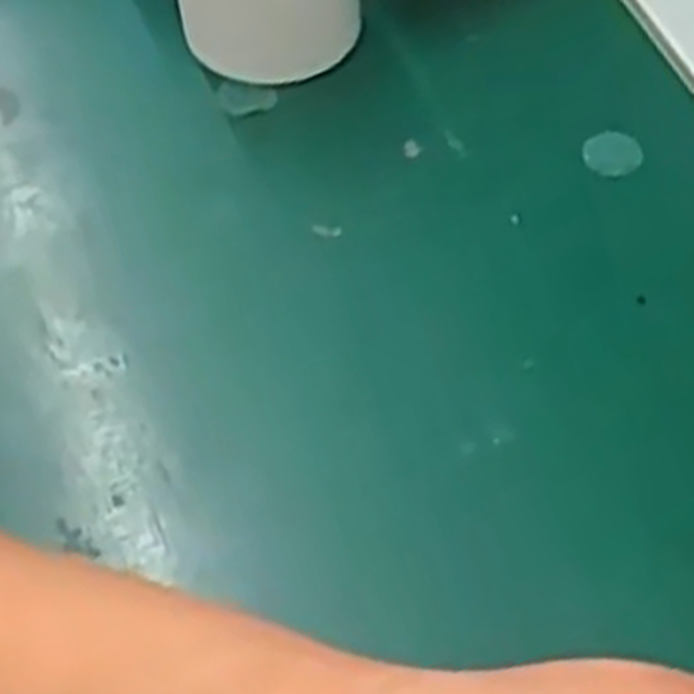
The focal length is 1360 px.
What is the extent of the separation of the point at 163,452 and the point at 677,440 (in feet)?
0.411

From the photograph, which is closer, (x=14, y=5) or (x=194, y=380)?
(x=194, y=380)

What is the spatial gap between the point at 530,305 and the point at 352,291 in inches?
1.83

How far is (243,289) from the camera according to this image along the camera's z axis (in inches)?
14.05

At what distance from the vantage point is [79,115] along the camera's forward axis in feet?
1.325

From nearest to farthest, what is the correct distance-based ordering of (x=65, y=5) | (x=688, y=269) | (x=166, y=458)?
(x=166, y=458) < (x=688, y=269) < (x=65, y=5)

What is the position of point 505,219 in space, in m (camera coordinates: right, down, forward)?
(0.043, -0.035, 0.371)

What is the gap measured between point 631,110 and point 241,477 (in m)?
0.164

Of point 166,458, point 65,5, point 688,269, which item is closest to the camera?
point 166,458

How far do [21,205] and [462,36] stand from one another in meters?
0.140

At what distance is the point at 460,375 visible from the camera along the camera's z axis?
339 mm

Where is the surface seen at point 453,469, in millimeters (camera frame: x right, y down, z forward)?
(25, 29, 321)

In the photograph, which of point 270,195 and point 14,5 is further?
point 14,5

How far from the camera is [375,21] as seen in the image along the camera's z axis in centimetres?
41.6

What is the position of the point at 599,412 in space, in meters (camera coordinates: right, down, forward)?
(0.063, 0.016, 0.336)

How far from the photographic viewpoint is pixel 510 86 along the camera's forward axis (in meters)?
0.402

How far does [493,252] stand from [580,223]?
2.8 cm

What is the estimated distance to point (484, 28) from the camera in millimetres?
418

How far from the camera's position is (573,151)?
0.387 m

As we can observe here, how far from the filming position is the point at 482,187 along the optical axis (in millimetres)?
379

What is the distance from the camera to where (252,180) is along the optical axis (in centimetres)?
38.1

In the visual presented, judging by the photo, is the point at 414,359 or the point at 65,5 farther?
the point at 65,5

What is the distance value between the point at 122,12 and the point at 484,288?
6.18 inches
